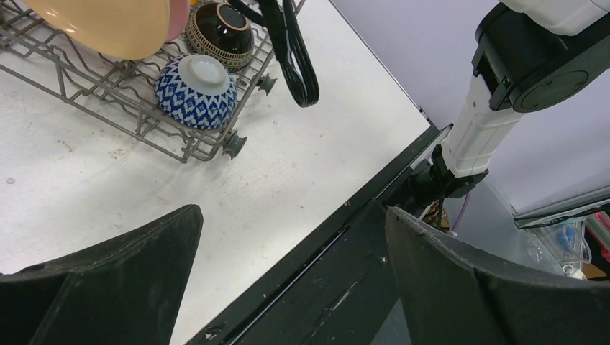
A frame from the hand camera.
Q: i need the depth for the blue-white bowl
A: 40.2 centimeters
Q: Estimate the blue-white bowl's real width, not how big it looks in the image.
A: 10.5 centimeters
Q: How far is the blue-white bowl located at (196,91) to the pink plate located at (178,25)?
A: 9.0 centimeters
